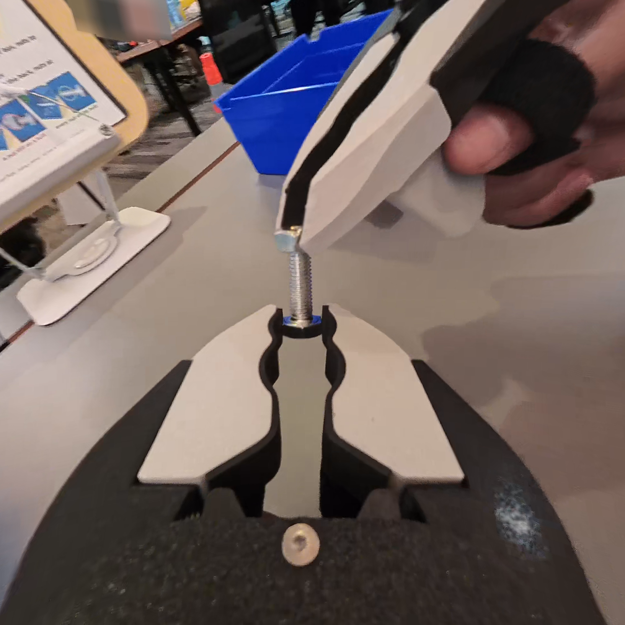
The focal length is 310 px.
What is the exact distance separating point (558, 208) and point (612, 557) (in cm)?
15.3

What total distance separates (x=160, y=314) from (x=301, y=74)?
17.09 inches

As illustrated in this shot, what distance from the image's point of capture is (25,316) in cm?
42.1

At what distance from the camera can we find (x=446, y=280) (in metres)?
0.25

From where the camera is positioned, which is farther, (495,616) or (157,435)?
(157,435)

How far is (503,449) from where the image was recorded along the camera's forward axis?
6.8 cm

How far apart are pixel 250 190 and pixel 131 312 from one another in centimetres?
23.5

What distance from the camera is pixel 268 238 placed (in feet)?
1.19

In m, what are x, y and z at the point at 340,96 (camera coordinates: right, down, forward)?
(0.012, -0.088, 0.133)

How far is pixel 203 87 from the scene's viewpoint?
4.44 m

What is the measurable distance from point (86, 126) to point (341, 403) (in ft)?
1.46

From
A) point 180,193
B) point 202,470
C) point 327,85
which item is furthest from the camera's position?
point 180,193

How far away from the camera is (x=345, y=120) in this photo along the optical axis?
0.403 ft

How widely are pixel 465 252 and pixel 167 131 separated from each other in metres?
4.48

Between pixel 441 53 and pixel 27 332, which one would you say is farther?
pixel 27 332

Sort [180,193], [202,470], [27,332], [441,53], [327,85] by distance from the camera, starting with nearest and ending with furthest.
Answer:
[202,470]
[441,53]
[327,85]
[27,332]
[180,193]

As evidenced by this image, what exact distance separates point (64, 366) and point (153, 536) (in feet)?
1.21

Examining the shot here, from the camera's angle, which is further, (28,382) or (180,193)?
(180,193)

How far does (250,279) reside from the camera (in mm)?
323

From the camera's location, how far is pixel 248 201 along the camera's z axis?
1.425 ft

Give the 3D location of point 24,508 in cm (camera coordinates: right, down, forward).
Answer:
(-22.4, 15.3, 22.6)

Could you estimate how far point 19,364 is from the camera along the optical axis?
35.1 cm

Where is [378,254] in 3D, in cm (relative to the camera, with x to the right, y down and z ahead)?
(6.1, -5.2, 28.9)
